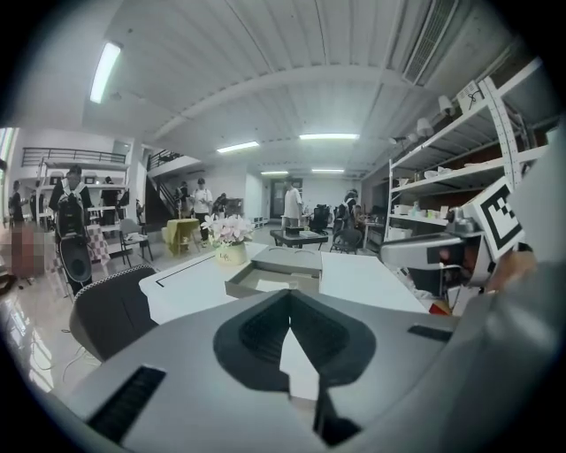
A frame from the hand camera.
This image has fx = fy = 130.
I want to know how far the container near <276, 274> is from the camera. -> 42.4 cm or so.
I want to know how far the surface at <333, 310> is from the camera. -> 7.1 cm or so.
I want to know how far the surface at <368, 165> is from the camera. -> 416.3 cm or so.
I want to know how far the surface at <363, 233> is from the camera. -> 330.6 cm or so.
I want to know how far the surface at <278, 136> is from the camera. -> 309.3 cm or so.
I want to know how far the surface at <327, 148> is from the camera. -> 350.0 cm or so.
